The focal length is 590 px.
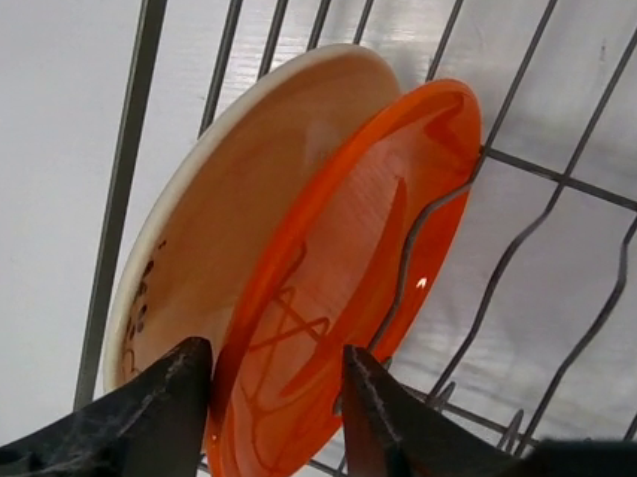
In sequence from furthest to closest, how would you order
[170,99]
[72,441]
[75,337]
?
[75,337] → [170,99] → [72,441]

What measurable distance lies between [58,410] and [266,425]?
0.233 meters

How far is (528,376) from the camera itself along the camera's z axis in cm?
26.9

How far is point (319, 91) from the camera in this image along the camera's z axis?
0.571 ft

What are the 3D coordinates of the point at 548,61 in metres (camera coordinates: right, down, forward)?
(0.087, -0.067, 0.232)

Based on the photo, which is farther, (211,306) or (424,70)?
(424,70)

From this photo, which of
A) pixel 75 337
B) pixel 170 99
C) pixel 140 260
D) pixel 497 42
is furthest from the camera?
pixel 75 337

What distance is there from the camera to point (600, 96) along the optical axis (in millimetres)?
231

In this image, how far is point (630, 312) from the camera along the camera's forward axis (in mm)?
251

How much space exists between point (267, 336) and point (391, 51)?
13.8cm

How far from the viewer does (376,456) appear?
0.079m

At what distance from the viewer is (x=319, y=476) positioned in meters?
0.313

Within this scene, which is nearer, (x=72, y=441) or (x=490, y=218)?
(x=72, y=441)

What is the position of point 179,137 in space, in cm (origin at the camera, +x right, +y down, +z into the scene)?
(-6.5, -4.7, 27.8)

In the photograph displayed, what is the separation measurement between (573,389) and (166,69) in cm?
23.7

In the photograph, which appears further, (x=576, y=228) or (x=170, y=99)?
(x=170, y=99)

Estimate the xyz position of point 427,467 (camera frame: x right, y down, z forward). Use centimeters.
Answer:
(1.3, 2.7, 6.8)

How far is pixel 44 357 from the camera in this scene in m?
0.339

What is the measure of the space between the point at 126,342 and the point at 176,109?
15.5cm

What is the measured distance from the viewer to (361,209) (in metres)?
0.180

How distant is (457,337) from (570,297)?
5.2cm

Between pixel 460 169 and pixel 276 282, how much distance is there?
0.122m

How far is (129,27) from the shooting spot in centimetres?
27.0
